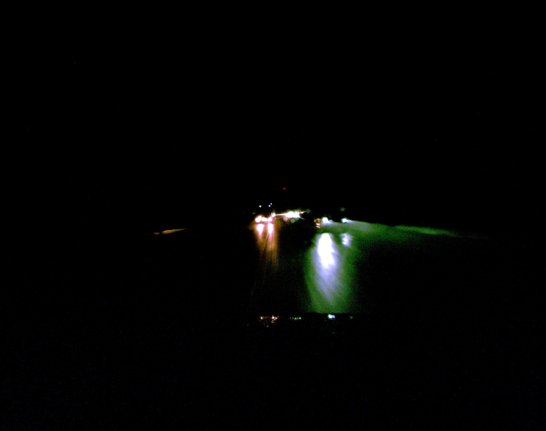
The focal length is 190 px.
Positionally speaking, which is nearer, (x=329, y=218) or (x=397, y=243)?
(x=397, y=243)

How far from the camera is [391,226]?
13728mm

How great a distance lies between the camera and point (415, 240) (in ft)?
36.2

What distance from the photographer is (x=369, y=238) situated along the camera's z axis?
12.5m

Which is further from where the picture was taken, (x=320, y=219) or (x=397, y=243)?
(x=320, y=219)

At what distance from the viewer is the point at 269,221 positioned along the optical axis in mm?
37696

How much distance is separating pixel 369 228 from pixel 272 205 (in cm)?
2657

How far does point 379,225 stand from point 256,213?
39340 millimetres

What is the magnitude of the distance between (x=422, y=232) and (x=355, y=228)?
29.3ft

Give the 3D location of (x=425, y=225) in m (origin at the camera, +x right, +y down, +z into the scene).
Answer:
(8.45, 0.46, 10.71)

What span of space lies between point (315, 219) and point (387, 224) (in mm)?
7398

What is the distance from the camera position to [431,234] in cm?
1013

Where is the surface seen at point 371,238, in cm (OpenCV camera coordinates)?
(638, 134, 1252)

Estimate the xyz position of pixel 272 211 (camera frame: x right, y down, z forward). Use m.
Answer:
(-0.37, -1.17, 37.96)

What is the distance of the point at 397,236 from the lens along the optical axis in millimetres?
12714

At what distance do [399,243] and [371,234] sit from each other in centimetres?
432

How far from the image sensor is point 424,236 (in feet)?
34.6

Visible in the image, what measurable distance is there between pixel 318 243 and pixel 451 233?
242 inches

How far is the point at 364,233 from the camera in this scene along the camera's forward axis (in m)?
15.5

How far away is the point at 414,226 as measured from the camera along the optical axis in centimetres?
1140
